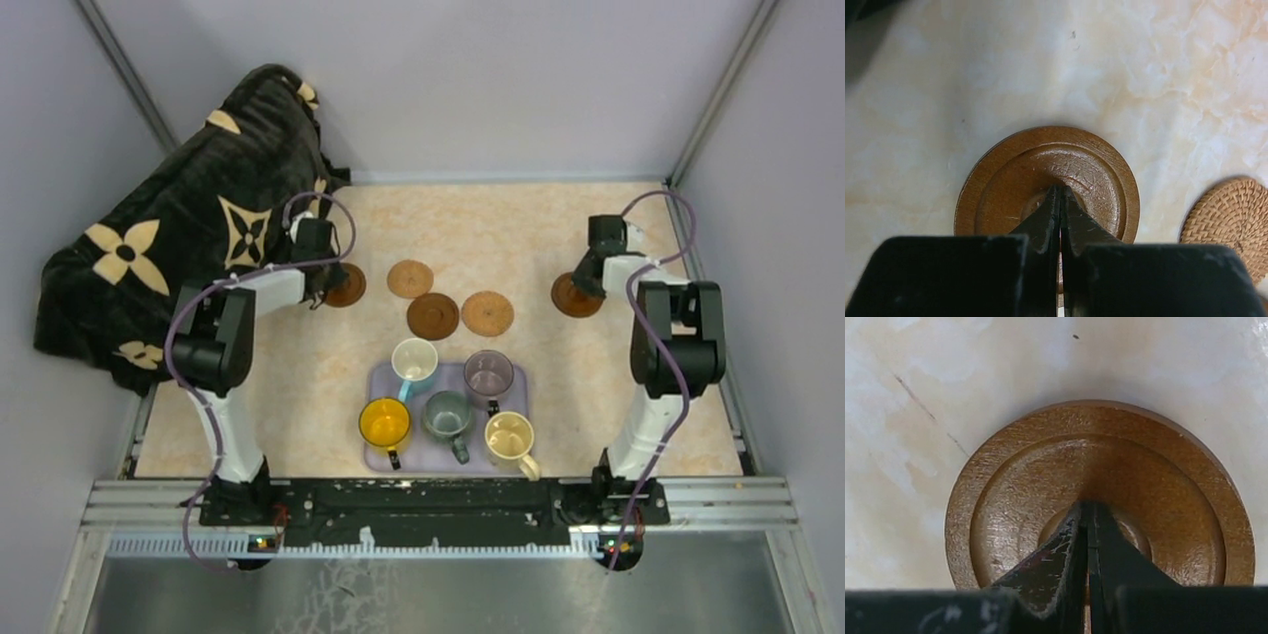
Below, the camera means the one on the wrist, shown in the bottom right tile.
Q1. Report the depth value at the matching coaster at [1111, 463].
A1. The matching coaster at [1111, 463] sits about 141 mm away.

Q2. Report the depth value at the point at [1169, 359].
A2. The point at [1169, 359] sits about 132 mm away.

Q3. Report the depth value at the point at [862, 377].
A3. The point at [862, 377] sits about 164 mm away.

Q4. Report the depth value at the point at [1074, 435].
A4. The point at [1074, 435] sits about 141 mm away.

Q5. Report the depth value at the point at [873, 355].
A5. The point at [873, 355] sits about 160 mm away.

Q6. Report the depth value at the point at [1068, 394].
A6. The point at [1068, 394] sits about 145 mm away.

